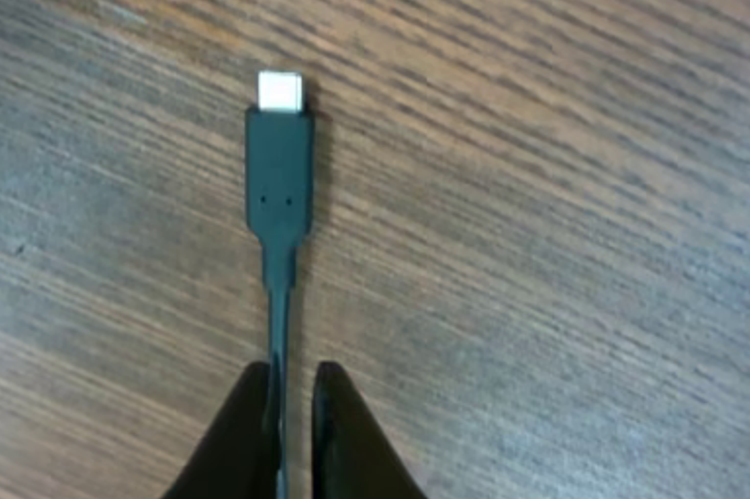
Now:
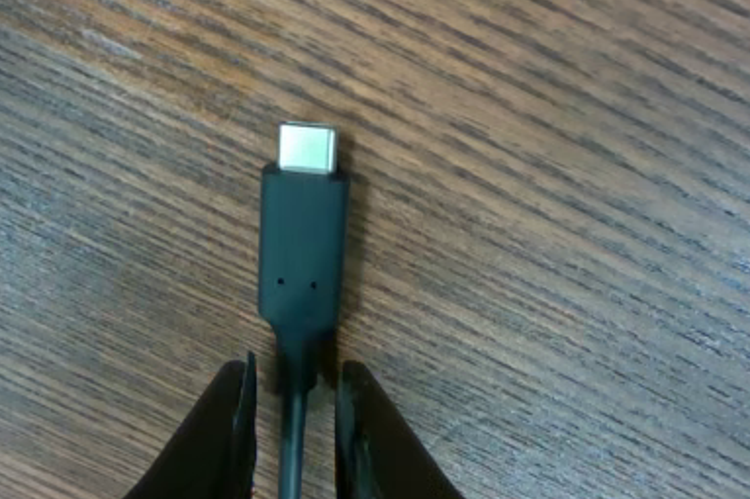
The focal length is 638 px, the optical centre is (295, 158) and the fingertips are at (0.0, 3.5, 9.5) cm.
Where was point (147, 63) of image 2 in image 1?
[152, 27]
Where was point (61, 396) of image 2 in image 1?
[91, 303]
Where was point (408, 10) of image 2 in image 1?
out of view
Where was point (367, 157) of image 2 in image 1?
[329, 98]
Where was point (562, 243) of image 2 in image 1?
[490, 165]
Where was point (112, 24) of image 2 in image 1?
out of view
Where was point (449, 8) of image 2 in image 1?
out of view
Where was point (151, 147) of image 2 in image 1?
[157, 95]
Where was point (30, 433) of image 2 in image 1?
[67, 335]
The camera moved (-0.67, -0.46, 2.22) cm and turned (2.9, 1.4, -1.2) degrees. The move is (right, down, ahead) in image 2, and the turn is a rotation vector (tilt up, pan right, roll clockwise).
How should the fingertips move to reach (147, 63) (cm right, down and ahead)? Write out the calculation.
In image 1: (152, 27)
Lens distortion: small
Without the rotation = (152, 27) rotated by (-2.9, -1.4, 1.2) degrees = (139, 57)
Parallax in x = 139 − 147 = -8 px, too small to triangulate
Depth ≈ 9.0 cm
Right of the camera = (x − centre x) × depth ÷ focal length = (147 − 295) × 9.0 ÷ 638 = -2.1 cm
Down from the camera = (y − centre y) × depth ÷ focal length = (63 − 158) × 9.0 ÷ 638 = -1.3 cm
From the fingertips = (right, down, depth) − fingertips = (-2.1, -1.3, 9.0) − (0.0, 3.5, 9.5) = (-2.1, -4.8, -0.5) cm
Between the fingers? no
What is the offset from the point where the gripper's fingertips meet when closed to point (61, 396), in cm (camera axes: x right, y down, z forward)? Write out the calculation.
In image 1: (91, 303)
Lens distortion: small
Without the rotation = (91, 303) rotated by (-2.9, -1.4, 1.2) degrees = (68, 334)
Parallax in y = 334 − 396 = -62 px
Pixels from centre = 334 − 158 = 176 px
Depth = (focal length × move down − pixels from centre × move ahead) ÷ parallax = (638 × (-0.46) − 176 × 2.22) ÷ (-62) = (-293.48 − 390.72) ÷ (-62) = -684.2 ÷ (-62) = 11.0 cm
Right of the camera = (x − centre x) × depth ÷ focal length = (61 − 295) × 11.0 ÷ 638 = -4.0 cm
Down from the camera = (y − centre y) × depth ÷ focal length = (396 − 158) × 11.0 ÷ 638 = 4.1 cm
From the fingertips = (right, down, depth) − fingertips = (-4.0, 4.1, 11.0) − (0.0, 3.5, 9.5) = (-4.0, 0.6, 1.5) cm
Between the fingers? maybe
